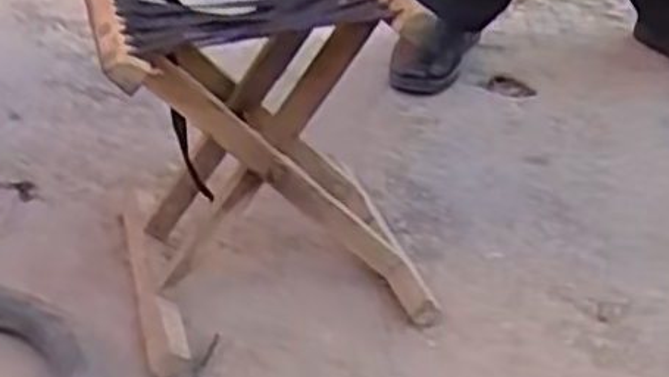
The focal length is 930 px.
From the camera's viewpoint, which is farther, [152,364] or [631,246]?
[631,246]

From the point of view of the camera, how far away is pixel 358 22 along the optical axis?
0.787 meters

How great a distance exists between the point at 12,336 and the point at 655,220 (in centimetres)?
70.6

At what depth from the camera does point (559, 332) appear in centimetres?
87.2

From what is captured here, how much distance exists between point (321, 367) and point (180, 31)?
329mm

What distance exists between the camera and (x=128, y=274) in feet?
3.123

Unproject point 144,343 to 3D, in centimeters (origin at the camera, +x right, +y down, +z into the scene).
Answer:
(-16.8, 13.8, 83.9)

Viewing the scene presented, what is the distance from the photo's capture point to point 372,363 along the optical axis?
0.828 metres

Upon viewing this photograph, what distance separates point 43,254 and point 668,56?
102.9 cm

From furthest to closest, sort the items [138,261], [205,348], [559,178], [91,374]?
[559,178] > [138,261] > [205,348] > [91,374]

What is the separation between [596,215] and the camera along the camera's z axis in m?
1.031

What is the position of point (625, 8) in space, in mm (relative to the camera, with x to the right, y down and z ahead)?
(522, -323, 1645)

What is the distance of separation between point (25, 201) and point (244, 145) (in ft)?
1.418

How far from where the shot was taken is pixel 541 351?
33.34 inches

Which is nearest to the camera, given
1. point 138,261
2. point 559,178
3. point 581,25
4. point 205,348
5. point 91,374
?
point 91,374

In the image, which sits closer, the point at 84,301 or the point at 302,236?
the point at 84,301

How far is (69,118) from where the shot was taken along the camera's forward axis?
1306mm

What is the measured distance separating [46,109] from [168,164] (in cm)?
28.4

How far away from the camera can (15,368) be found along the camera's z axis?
0.839 m

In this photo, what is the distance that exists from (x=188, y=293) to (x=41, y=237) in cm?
26.0

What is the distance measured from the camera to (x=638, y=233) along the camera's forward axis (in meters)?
1.044

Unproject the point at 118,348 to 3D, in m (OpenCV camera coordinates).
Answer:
(-0.191, 0.141, 0.838)

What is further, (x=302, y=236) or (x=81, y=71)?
(x=81, y=71)
